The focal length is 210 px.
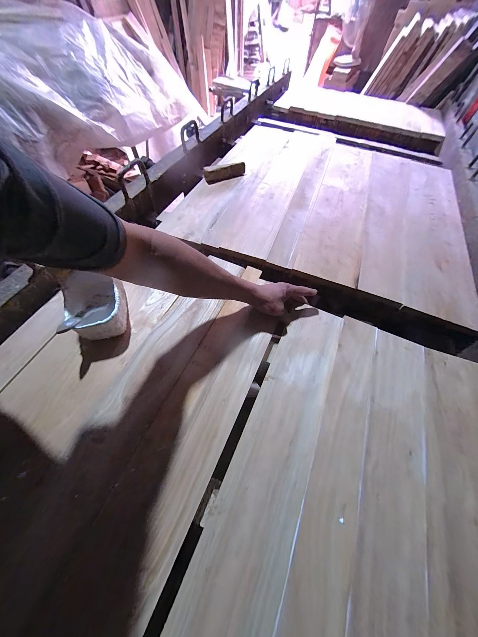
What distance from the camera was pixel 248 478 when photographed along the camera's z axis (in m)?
0.347

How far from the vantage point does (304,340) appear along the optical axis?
0.475 m

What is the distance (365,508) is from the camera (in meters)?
0.330

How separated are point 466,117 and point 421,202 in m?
0.905

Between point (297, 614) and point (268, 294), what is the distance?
19.02 inches

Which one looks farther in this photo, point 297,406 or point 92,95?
point 92,95

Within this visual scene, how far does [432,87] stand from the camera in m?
1.314

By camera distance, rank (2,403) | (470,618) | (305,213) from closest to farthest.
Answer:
(470,618) < (2,403) < (305,213)

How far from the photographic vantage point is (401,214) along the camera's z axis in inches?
28.73

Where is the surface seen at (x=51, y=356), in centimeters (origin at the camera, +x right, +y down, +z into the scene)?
(-39.5, 7.9, 43.3)

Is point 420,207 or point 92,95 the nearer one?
point 420,207

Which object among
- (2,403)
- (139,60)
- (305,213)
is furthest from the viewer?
(139,60)

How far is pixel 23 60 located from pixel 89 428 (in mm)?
1679

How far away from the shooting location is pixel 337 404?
40.5cm

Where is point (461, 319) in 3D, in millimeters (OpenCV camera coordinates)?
(548, 2, 507)

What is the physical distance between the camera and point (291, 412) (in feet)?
1.268

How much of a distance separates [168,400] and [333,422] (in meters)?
0.314

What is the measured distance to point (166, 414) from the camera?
1.248 feet

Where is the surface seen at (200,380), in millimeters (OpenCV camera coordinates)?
(-78, 126, 416)

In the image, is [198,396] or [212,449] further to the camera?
[198,396]

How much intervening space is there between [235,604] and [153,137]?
2.241 meters

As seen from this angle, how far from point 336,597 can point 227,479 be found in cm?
20.3

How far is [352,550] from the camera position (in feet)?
1.009
